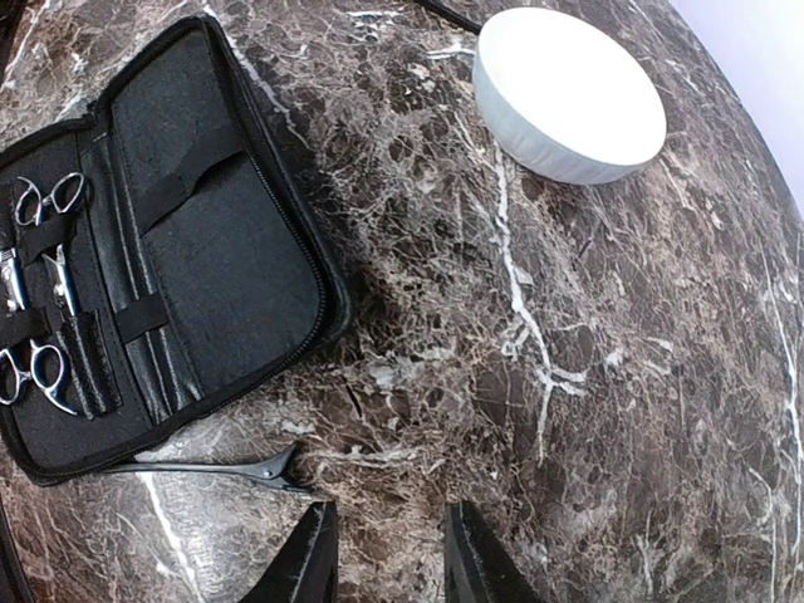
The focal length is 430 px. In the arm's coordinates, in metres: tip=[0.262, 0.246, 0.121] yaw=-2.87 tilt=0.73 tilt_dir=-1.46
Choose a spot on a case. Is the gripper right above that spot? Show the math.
Case: at (207, 279)
Spot straight below the gripper: (360, 468)
Error right in the picture ≈ -0.077 m
Error up in the picture ≈ 0.088 m
Picture right, in the arm's axes = (cos(yaw), sin(yaw)) = (cos(-2.87), sin(-2.87)) = (-0.963, -0.268)
Picture up, in the arm's axes = (-sin(yaw), cos(yaw)) = (0.268, -0.963)
Move = error right × picture right + error up × picture up = -0.077 × (-0.963, -0.268) + 0.088 × (0.268, -0.963) = (0.098, -0.064) m
New position = tip + move = (0.262, 0.246) + (0.098, -0.064) = (0.360, 0.182) m
Length of the move = √(0.098² + (-0.064)²) = 0.117 m
Lined up (within 0.02 m)? 0.117 ≥ 0.02, so no
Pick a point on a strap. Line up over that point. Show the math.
Strap: at (221, 143)
Spot straight below the gripper: (360, 468)
Error right in the picture ≈ -0.074 m
Error up in the picture ≈ 0.149 m
Picture right, in the arm's axes = (cos(yaw), sin(yaw)) = (cos(-2.87), sin(-2.87)) = (-0.963, -0.268)
Picture up, in the arm's axes = (-sin(yaw), cos(yaw)) = (0.268, -0.963)
Move = error right × picture right + error up × picture up = -0.074 × (-0.963, -0.268) + 0.149 × (0.268, -0.963) = (0.111, -0.124) m
New position = tip + move = (0.262, 0.246) + (0.111, -0.124) = (0.373, 0.122) m
Length of the move = √(0.111² + (-0.124)²) = 0.166 m
Lined up before moving (within 0.02 m)? 0.166 ≥ 0.02, so no
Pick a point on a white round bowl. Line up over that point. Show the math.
White round bowl: at (568, 101)
Spot straight below the gripper: (360, 468)
Error right in the picture ≈ 0.097 m
Error up in the picture ≈ 0.176 m
Picture right, in the arm's axes = (cos(yaw), sin(yaw)) = (cos(-2.87), sin(-2.87)) = (-0.963, -0.268)
Picture up, in the arm's axes = (-sin(yaw), cos(yaw)) = (0.268, -0.963)
Move = error right × picture right + error up × picture up = 0.097 × (-0.963, -0.268) + 0.176 × (0.268, -0.963) = (-0.046, -0.195) m
New position = tip + move = (0.262, 0.246) + (-0.046, -0.195) = (0.216, 0.051) m
Length of the move = √((-0.046)² + (-0.195)²) = 0.200 m
Lined up before moving (within 0.02 m)? 0.200 ≥ 0.02, so no
